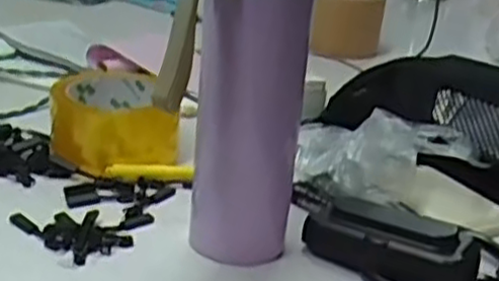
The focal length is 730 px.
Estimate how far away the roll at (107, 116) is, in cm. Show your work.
Endpoints: (51, 122), (178, 122)
Real size ≈ 10.2 cm
Apparent size = 178 − 51 = 127 px
Depth = focal length × real size ÷ apparent size = 730 × 10.2 ÷ 127 = 58.6 cm
